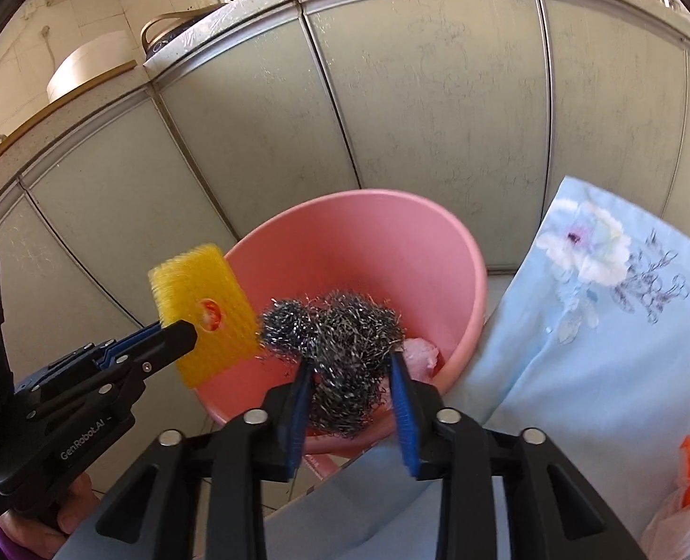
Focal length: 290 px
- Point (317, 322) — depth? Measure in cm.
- 12 centimetres
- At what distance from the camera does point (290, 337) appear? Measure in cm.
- 12 centimetres
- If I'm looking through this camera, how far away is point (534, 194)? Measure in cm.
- 49 centimetres
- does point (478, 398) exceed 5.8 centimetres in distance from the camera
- yes
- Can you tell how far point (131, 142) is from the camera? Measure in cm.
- 42 centimetres
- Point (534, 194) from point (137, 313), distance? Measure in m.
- 0.84 metres
